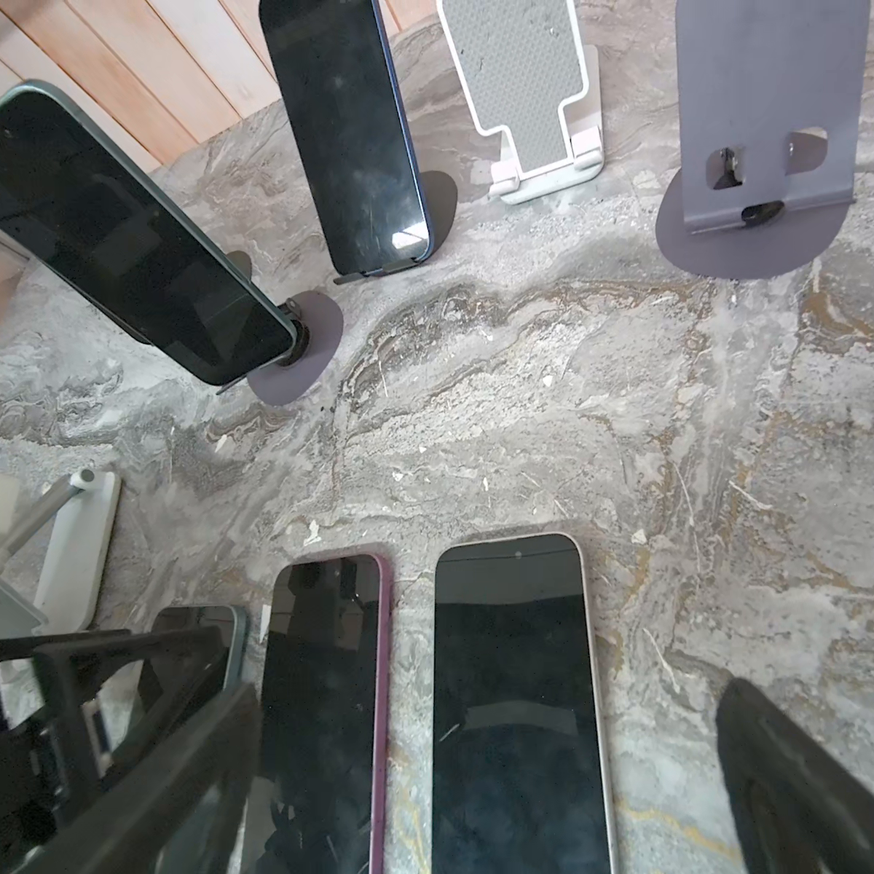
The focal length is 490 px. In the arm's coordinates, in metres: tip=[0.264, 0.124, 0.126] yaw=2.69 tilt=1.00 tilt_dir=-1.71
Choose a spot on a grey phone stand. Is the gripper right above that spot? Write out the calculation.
Grey phone stand: pixel (770, 59)
Going straight down, the gripper lands at: (611, 695)
Error right in the picture ≈ 0.096 m
Error up in the picture ≈ 0.187 m
Picture right, in the arm's axes = (cos(yaw), sin(yaw)) = (cos(2.69), sin(2.69)) = (-0.900, 0.436)
Picture up, in the arm's axes = (-sin(yaw), cos(yaw)) = (-0.436, -0.900)
Move = error right × picture right + error up × picture up = 0.096 × (-0.900, 0.436) + 0.187 × (-0.436, -0.900) = (-0.168, -0.126) m
New position = tip + move = (0.264, 0.124) + (-0.168, -0.126) = (0.096, -0.002) m
Distance to move = √((-0.168)² + (-0.126)²) = 0.210 m
Lined up (within 0.02 m)? 0.210 ≥ 0.02, so no
